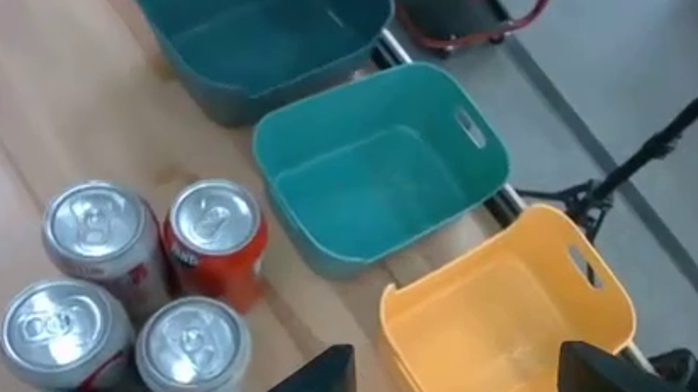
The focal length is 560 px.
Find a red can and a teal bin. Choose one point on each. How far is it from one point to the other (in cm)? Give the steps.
Red can: at (216, 224), depth ≈ 35.0 cm
Teal bin: at (382, 160), depth ≈ 54.8 cm
Gap in the image plane ≈ 12.4 cm
Depth gap = 54.8 - 35.0 = 19.8 cm
Distance = √(gap in the image plane² + depth gap²) = √(12.4² + 19.8²) = 23.4 cm
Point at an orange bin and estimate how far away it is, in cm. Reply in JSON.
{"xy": [478, 324], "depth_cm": 51.1}
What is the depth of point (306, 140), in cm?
49.5
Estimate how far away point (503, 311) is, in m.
0.523
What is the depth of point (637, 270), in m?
1.679
